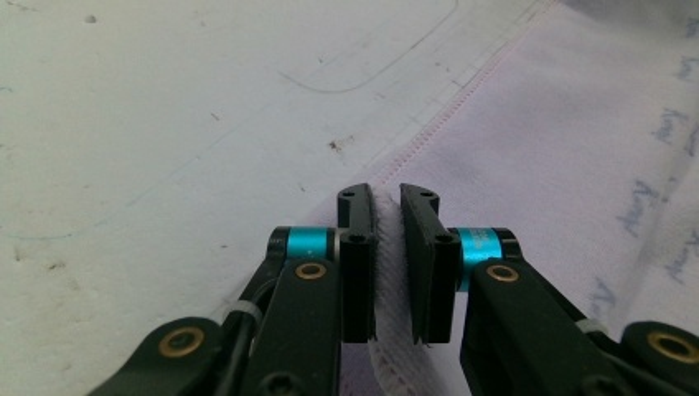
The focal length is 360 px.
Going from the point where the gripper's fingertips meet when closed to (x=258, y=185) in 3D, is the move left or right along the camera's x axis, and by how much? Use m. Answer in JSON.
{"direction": "left", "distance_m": 0.048}

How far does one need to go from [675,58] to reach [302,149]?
0.245 meters

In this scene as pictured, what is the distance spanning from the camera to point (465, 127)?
0.176 metres

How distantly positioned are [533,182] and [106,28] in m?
0.231

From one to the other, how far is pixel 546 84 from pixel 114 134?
22.0cm

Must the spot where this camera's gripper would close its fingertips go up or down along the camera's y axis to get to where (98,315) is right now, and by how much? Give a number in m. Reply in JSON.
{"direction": "down", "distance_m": 0.032}

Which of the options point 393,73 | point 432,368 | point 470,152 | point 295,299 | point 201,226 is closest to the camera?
point 295,299

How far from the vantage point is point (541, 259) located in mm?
132

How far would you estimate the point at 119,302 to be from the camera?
120 mm

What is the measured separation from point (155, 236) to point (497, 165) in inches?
5.82

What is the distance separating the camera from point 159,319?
4.68 inches

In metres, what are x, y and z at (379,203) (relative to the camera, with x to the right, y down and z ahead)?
(0.011, 0.002, 0.126)

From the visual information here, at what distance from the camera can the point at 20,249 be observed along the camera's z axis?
0.414 feet

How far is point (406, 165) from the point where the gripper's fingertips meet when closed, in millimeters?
55

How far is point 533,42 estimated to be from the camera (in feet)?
0.726

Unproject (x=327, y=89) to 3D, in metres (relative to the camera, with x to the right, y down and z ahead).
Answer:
(-0.011, -0.055, 0.182)

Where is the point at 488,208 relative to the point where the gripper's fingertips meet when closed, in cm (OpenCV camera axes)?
(4.9, -0.3, 3.7)

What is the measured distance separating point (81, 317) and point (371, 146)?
0.127 m

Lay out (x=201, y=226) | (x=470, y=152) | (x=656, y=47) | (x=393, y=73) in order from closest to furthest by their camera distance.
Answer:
(x=201, y=226) → (x=470, y=152) → (x=393, y=73) → (x=656, y=47)

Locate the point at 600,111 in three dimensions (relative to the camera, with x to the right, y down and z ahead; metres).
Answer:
(0.136, -0.047, 0.193)

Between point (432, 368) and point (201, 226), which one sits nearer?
point (432, 368)

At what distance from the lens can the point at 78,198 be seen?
0.138 meters

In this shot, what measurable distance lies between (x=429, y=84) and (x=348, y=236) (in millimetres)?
137

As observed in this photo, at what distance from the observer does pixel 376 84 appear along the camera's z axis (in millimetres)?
187

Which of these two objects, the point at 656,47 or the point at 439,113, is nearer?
the point at 439,113

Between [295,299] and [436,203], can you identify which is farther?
[436,203]

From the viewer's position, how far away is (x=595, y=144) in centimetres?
18.0
